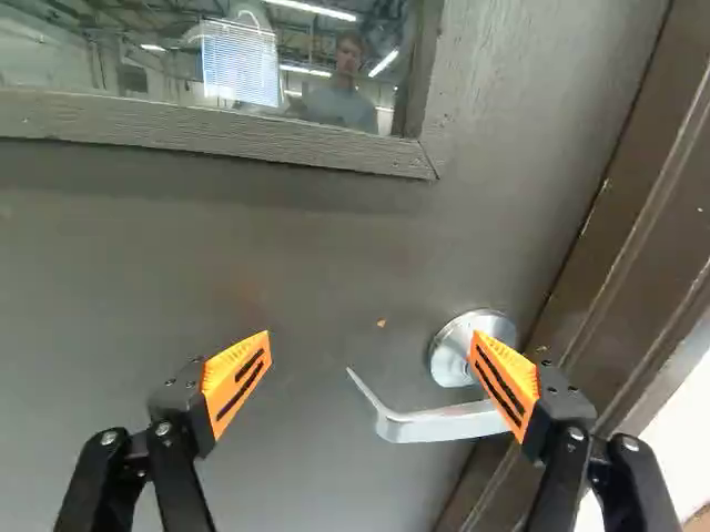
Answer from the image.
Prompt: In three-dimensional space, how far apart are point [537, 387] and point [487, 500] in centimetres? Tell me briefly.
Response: 29.7 centimetres

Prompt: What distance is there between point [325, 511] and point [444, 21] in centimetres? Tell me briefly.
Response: Around 46.2 centimetres, point to point.

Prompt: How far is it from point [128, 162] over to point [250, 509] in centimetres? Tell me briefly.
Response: About 34.6 centimetres.

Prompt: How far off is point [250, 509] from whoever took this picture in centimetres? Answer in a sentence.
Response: Point [250, 509] sits about 28.5 centimetres away.

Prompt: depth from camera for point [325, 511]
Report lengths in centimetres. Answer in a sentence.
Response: The depth is 31.9 centimetres.

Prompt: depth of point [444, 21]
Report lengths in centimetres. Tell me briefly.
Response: Estimated at 13.1 centimetres.

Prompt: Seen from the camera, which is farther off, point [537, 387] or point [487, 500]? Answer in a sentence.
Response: Point [487, 500] is further away.

